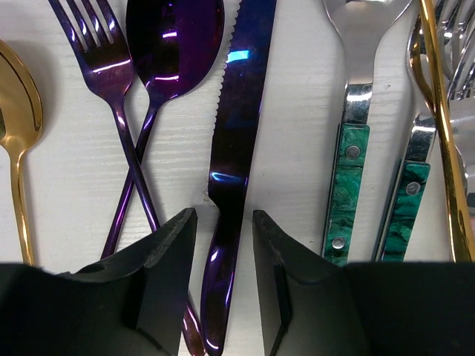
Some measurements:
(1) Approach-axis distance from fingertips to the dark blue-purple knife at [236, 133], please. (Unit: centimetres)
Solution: 2.1 cm or so.
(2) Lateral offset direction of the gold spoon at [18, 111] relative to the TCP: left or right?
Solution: I'm going with left.
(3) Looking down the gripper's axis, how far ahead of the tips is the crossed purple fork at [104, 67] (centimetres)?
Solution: About 3.4 cm, forward only.
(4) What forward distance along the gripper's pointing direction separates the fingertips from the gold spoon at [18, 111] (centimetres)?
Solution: Around 1.9 cm forward.
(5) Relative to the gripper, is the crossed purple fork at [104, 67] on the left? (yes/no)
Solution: yes
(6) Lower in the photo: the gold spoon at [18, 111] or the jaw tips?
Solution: The jaw tips are lower in the photo.
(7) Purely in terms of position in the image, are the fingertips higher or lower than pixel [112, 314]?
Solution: In the image, the fingertips appear higher than pixel [112, 314].
